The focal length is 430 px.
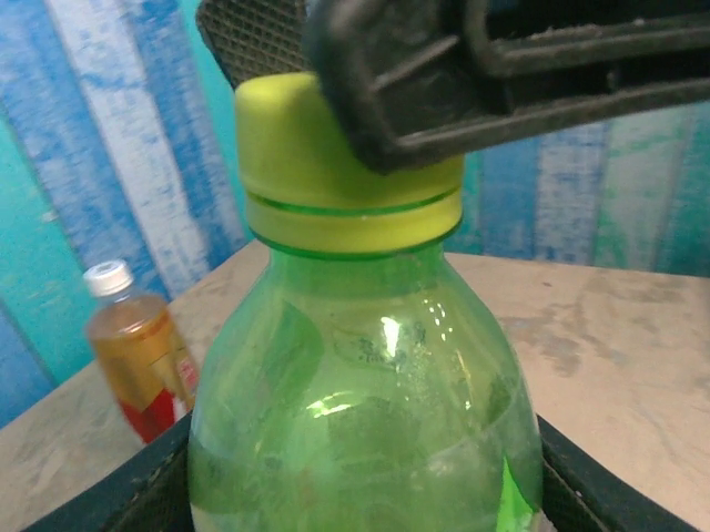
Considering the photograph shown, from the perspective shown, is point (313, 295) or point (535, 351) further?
point (535, 351)

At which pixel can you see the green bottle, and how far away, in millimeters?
(366, 400), 57 millimeters

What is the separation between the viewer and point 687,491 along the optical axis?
31.4 centimetres

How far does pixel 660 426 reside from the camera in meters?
0.363

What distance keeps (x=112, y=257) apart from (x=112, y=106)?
0.198 m

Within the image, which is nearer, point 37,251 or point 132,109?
point 37,251

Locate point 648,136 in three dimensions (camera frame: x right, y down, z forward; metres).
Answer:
(0.364, -0.162, 0.535)

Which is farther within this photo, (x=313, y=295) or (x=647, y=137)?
(x=647, y=137)

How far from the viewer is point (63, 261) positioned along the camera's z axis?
52.2 centimetres

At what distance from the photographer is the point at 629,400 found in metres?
0.389

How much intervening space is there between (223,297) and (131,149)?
241mm

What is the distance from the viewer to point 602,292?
535mm

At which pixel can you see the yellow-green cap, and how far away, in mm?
[332, 154], 53 mm

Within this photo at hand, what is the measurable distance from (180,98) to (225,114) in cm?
9.5

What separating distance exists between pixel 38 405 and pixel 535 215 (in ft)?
2.265

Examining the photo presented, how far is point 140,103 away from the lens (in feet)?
1.951

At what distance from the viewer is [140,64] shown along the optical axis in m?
0.589

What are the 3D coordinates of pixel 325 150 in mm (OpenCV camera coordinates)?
(-4, -14, 53)

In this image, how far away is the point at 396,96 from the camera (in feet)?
0.118
